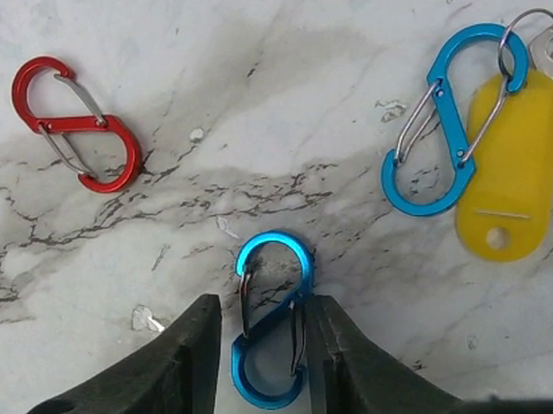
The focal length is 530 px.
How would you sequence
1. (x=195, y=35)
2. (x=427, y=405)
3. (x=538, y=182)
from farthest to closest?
(x=195, y=35), (x=538, y=182), (x=427, y=405)

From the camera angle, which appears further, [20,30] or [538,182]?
[20,30]

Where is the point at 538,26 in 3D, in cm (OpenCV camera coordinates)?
(6.7, -4.6, 13.5)

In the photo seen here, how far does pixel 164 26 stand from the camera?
16.3 centimetres

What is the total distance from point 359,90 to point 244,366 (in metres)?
0.087

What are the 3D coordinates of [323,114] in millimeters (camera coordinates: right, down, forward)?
(13, -26, 151)

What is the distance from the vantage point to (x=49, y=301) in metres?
0.176

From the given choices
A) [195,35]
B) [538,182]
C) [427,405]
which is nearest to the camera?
[427,405]

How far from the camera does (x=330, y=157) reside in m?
0.150

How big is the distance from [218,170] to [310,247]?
0.036 m

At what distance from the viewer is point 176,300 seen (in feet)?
0.536

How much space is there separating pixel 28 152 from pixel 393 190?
0.391 ft

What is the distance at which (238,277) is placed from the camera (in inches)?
6.22

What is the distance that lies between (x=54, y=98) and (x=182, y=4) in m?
0.051

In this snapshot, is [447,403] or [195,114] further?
[195,114]

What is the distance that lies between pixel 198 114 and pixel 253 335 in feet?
0.223

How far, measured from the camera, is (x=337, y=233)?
0.150 meters

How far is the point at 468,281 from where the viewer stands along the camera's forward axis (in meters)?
0.141

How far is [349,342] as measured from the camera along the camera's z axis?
10.3 cm

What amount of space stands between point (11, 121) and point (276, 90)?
0.091 m

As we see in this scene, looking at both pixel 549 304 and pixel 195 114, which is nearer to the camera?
pixel 549 304

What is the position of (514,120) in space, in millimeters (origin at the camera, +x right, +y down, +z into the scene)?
(59, -21, 131)

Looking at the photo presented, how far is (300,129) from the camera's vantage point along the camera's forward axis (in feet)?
0.500
